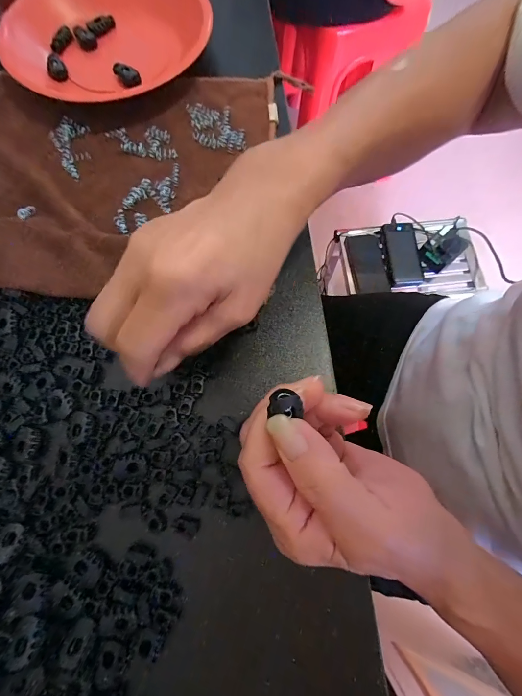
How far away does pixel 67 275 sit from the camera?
235mm

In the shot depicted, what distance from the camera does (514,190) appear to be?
0.97 meters

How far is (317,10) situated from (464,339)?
0.85 meters

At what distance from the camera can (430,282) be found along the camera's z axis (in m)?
0.74

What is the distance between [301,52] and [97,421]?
1.03 metres

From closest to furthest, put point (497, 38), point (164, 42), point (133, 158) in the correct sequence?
point (497, 38)
point (133, 158)
point (164, 42)

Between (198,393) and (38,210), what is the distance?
0.673 feet

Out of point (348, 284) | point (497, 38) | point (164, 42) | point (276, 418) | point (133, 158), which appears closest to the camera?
point (276, 418)

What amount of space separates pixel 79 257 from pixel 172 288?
0.484 feet

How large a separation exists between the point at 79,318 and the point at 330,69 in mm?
994

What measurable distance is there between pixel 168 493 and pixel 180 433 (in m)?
0.04

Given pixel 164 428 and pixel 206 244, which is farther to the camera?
pixel 164 428

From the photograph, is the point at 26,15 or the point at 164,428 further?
the point at 26,15

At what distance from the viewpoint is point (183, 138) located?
0.29 metres

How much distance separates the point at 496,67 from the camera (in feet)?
0.69

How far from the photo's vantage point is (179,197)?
272 millimetres

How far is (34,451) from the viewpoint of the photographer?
0.694 feet

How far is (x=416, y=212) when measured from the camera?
109.9 cm

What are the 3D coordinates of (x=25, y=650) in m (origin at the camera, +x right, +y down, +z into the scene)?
(-0.126, 0.161, 0.171)

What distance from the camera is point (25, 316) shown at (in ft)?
0.79

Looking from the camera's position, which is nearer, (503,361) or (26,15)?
(503,361)

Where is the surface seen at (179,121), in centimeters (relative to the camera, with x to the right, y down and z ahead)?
(-7.4, -20.6, 29.2)

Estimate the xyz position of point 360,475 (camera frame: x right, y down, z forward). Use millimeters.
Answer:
(53, 68, 171)
